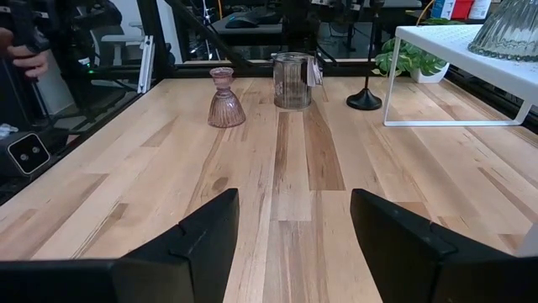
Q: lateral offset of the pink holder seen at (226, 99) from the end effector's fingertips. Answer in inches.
left by 3.7
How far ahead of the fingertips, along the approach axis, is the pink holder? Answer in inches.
14.9
